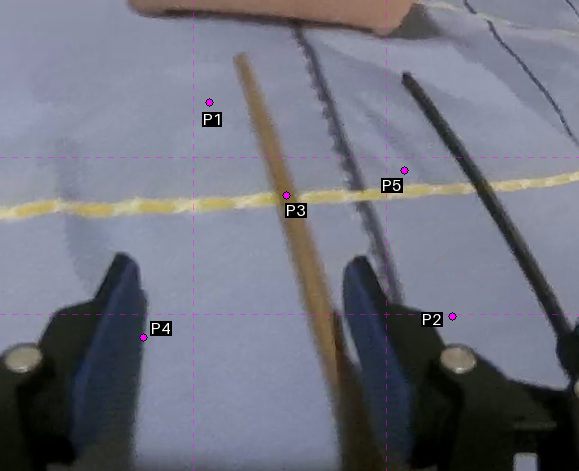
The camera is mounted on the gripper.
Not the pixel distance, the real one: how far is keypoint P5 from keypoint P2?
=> Straight line: 2.6 in.
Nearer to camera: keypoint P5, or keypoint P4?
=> Keypoint P4 is nearer the lens.
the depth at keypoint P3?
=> I'd say 6.7 in.
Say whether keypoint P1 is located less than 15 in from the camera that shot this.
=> yes
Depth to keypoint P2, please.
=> It's 6.5 in away.
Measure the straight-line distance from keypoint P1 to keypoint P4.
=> About 3.9 in, straight-line.
